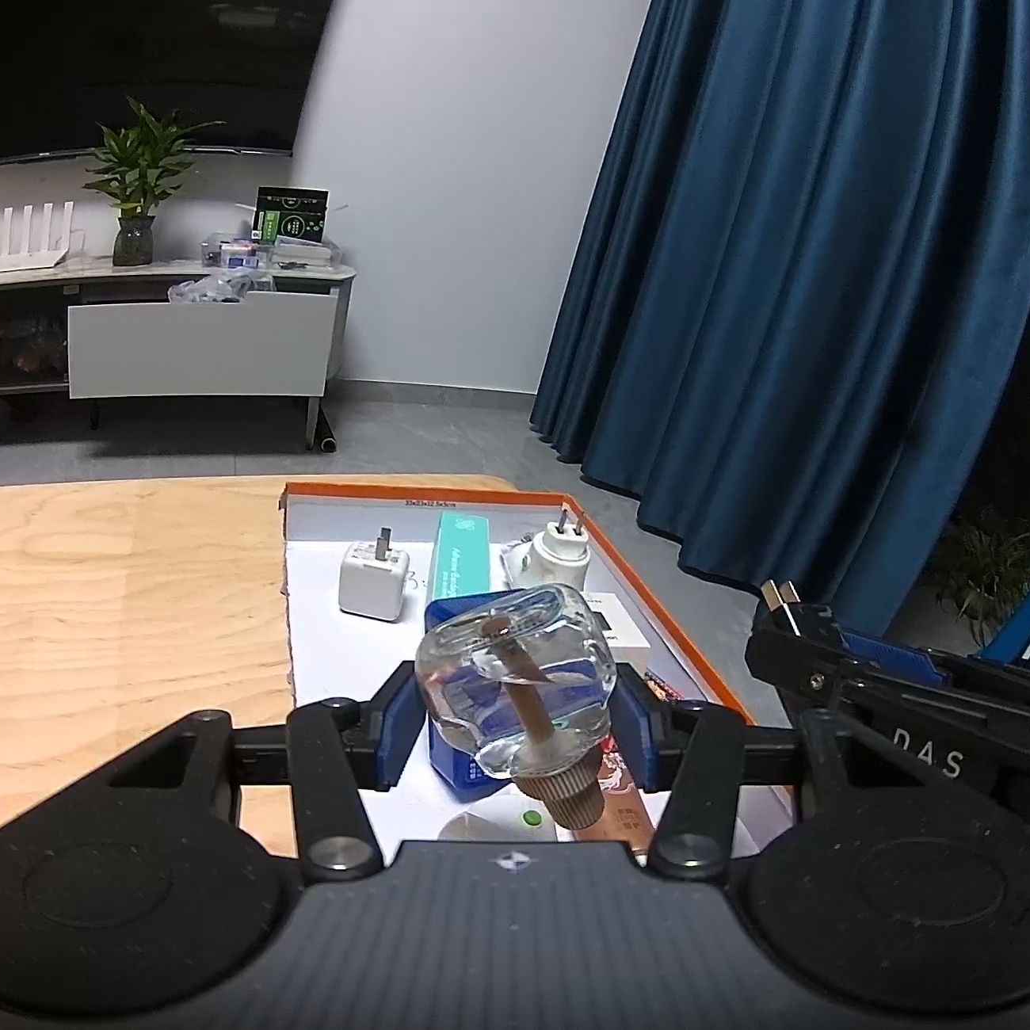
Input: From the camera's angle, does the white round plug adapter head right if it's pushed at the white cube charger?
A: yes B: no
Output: B
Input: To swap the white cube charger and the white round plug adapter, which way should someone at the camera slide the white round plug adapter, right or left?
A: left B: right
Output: A
